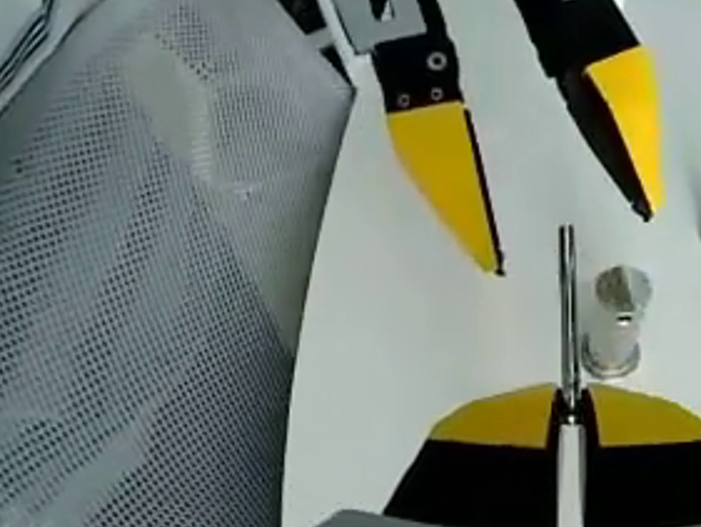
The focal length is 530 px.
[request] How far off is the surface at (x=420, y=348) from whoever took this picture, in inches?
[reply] Roughly 9.7 inches.
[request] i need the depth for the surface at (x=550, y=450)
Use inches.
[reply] Roughly 3.2 inches.
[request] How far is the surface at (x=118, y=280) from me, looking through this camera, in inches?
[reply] Roughly 9.7 inches.
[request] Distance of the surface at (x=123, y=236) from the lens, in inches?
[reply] Roughly 9.9 inches.
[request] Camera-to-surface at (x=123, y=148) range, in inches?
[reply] Roughly 10.2 inches.
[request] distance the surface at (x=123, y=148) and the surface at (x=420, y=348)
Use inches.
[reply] Roughly 7.1 inches.
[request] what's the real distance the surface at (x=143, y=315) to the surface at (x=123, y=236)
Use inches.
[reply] Roughly 1.5 inches.
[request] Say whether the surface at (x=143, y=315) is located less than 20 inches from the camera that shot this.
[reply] Yes.
